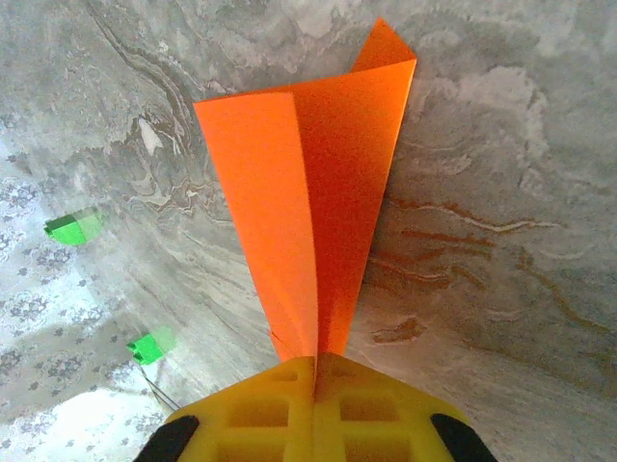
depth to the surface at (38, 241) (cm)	61.7
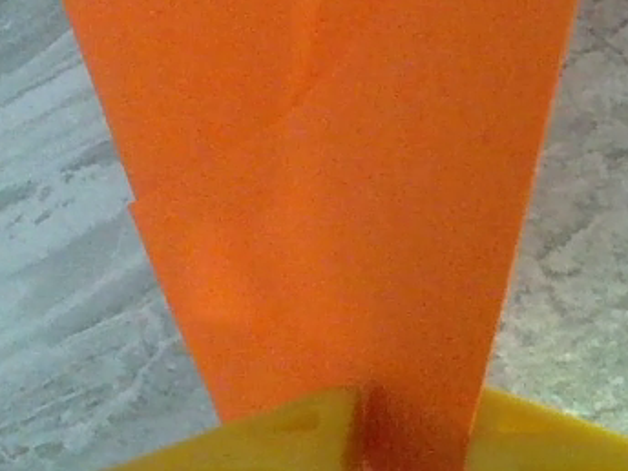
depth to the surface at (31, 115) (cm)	12.7
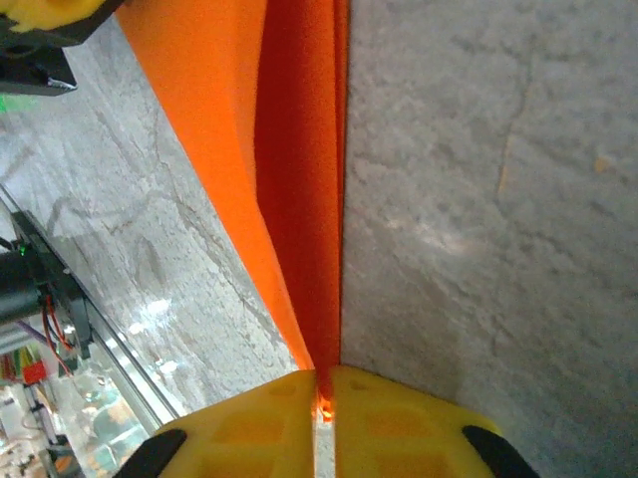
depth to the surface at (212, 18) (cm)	8.8
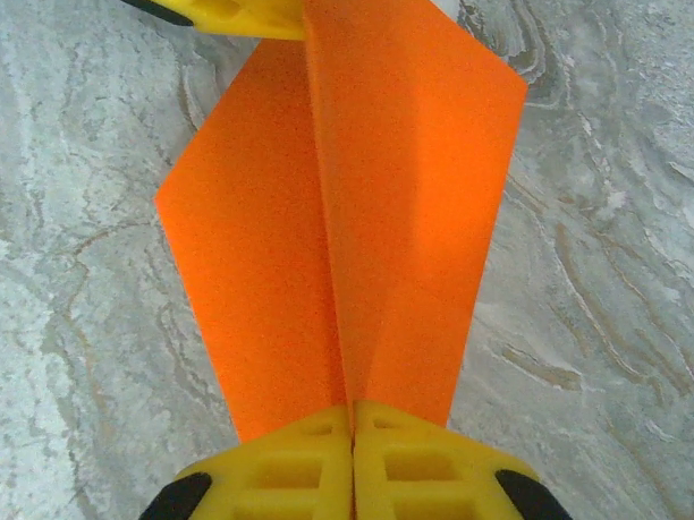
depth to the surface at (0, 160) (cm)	12.5
